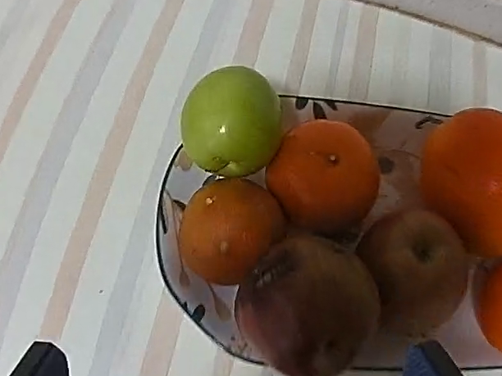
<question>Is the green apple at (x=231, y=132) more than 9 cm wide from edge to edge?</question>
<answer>no</answer>
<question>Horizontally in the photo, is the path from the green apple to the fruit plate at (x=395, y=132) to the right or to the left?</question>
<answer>right</answer>
